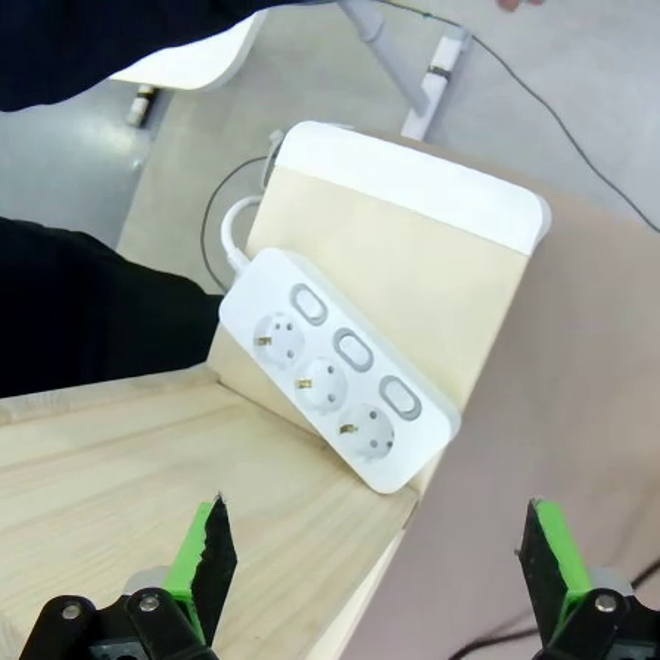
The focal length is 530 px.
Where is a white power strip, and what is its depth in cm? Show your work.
Location: (377, 411)
Endpoints: (240, 274), (427, 461)
Size in the image = √((427 - 240)² + (461 - 274)²) = 264 px
Real size ≈ 17.9 cm
Depth = focal length × real size / size in the image = 530 × 17.9 / 264 = 35.9 cm
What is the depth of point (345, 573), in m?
0.242
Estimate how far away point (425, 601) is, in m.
0.427
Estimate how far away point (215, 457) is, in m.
0.298
